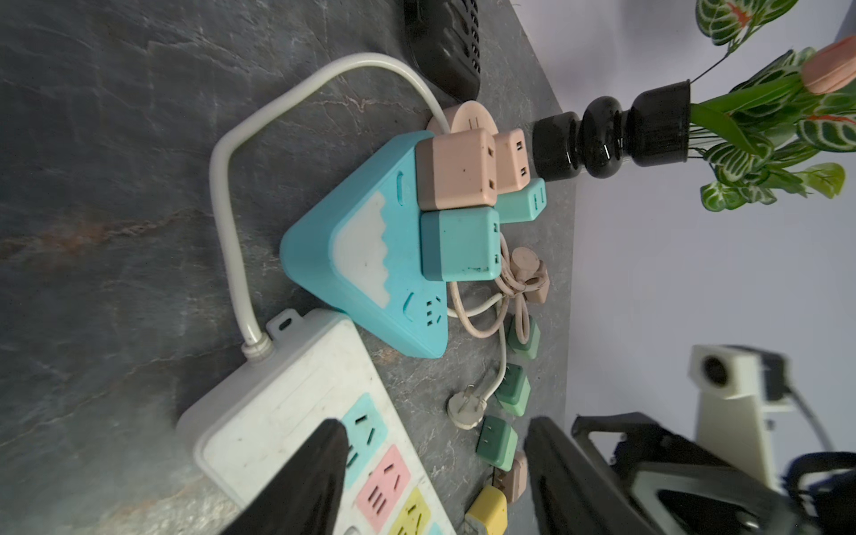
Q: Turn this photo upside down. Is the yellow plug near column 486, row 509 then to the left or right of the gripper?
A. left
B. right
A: A
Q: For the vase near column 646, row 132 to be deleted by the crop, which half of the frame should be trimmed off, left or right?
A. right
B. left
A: A
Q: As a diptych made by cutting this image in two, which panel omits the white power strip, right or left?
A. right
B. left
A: A
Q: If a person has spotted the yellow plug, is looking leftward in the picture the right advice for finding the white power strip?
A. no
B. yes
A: B
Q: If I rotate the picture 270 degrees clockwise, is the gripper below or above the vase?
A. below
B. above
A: A
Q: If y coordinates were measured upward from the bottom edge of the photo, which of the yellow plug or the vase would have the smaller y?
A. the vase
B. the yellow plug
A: B
